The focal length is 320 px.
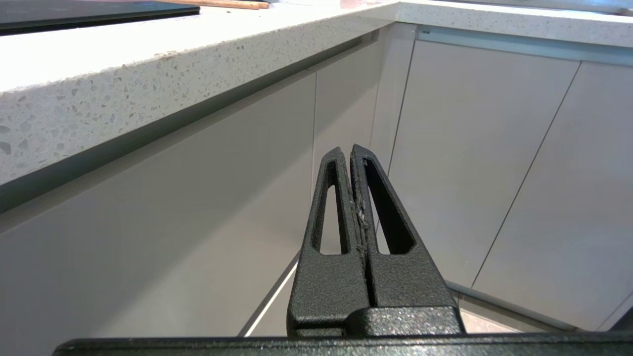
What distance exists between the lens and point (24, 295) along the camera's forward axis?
18.7cm

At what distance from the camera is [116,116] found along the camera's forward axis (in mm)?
176

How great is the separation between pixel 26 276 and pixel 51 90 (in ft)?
0.38

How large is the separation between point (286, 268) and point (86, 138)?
44.2cm

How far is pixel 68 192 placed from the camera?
19.5 cm

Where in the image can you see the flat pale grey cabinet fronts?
(474, 162)

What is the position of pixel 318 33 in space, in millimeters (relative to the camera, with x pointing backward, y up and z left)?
(-365, 169, -4)

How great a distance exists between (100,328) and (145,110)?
173 millimetres

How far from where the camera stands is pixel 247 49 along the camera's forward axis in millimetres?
261

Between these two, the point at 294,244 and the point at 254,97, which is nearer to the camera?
the point at 254,97

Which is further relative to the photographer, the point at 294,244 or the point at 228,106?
the point at 294,244

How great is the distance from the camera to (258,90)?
35.7 cm

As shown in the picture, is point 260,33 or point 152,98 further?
point 260,33

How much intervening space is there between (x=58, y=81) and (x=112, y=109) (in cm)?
2.9

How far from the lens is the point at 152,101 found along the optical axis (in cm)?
19.5

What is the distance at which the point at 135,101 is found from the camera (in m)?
0.18

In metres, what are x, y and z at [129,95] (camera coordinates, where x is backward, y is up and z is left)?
(-0.180, 0.049, 0.104)

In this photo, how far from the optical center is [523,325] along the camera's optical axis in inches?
38.99
